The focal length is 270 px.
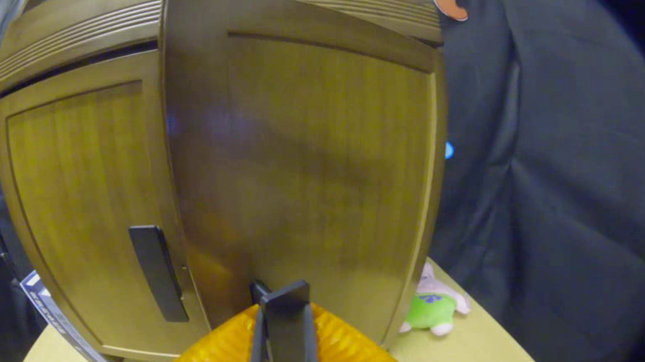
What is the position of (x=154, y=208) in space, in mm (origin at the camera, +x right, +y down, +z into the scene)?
(-157, 27, 213)

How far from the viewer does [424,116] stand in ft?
0.871

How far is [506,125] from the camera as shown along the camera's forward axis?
31.83 inches

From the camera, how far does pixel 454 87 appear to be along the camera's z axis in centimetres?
73.1

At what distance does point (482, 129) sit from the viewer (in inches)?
31.14

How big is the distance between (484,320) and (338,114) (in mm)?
667

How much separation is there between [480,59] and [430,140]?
0.760m

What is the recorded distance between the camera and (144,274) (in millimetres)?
204

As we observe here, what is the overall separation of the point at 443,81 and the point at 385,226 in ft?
0.645

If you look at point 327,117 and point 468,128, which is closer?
point 327,117

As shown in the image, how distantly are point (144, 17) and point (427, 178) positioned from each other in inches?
13.73

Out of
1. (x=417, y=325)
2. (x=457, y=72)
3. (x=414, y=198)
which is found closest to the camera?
(x=414, y=198)

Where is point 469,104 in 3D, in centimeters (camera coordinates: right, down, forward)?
(48.8, -28.7, 75.4)

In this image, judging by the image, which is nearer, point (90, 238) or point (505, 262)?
point (90, 238)

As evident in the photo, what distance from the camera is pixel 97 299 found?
225 mm

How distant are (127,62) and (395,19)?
25.8 cm

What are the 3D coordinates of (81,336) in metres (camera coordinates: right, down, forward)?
(-0.394, 0.296, 0.230)

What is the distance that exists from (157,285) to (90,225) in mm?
105

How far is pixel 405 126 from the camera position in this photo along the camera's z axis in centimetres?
25.3

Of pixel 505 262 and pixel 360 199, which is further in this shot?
pixel 505 262

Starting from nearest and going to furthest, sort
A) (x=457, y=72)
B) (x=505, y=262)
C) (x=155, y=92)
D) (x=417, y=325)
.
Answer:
(x=155, y=92)
(x=417, y=325)
(x=457, y=72)
(x=505, y=262)

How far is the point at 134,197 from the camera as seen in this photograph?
20.4 cm

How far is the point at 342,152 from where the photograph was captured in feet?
0.716
